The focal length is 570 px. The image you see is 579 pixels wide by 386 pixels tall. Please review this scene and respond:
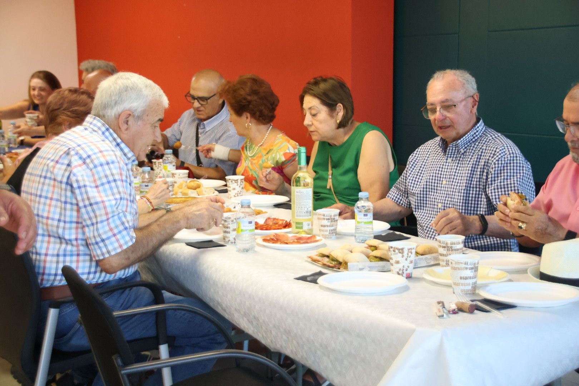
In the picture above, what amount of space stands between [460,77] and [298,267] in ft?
4.28

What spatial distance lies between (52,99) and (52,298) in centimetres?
140

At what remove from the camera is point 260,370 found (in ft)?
9.20

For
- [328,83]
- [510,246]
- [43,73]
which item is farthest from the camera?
[43,73]

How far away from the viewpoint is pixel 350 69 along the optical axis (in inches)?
163

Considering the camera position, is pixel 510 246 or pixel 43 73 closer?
pixel 510 246

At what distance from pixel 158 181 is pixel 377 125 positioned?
207cm

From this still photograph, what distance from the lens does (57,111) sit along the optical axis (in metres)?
2.93

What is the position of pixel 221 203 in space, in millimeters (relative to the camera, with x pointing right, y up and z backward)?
(-283, -45, -2393)

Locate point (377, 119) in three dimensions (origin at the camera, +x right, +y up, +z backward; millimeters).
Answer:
(678, 565, -4426)

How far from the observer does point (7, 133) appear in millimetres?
6305

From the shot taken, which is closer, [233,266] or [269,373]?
[233,266]

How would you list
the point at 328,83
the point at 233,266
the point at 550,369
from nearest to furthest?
the point at 550,369 → the point at 233,266 → the point at 328,83

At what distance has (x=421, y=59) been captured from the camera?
4.29 meters

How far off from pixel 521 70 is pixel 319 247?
7.58ft

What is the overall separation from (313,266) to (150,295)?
2.07 ft

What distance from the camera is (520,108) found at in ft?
12.1

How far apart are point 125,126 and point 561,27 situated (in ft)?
8.72

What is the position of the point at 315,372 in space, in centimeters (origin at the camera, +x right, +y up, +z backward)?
(12, -85, -273)

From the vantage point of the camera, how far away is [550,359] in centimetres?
131

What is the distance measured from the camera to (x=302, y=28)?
457 centimetres

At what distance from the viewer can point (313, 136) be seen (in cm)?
323
